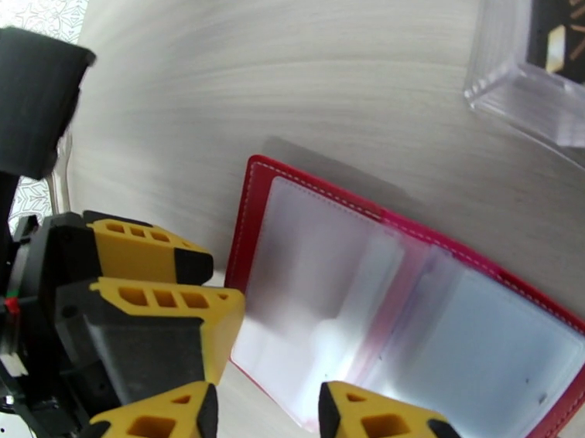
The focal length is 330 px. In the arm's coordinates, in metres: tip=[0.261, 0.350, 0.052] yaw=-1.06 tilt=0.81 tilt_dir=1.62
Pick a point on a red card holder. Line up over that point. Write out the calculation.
Red card holder: pixel (362, 297)
Going straight down, the gripper lands at: (339, 358)
Offset right in the picture ≈ 0.007 m
Offset up in the picture ≈ 0.026 m
Picture right, in the arm's axes = (cos(yaw), sin(yaw)) = (cos(-1.06), sin(-1.06)) = (0.489, -0.872)
Picture up, in the arm's axes = (-sin(yaw), cos(yaw)) = (0.872, 0.489)
Move = offset right × picture right + offset up × picture up = 0.007 × (0.489, -0.872) + 0.026 × (0.872, 0.489) = (0.026, 0.007) m
Goal = tip + move = (0.261, 0.350) + (0.026, 0.007) = (0.287, 0.357) m
Length of the move = √(0.026² + 0.007²) = 0.027 m
Lined up to begin with (within 0.02 m)? 0.027 ≥ 0.02, so no
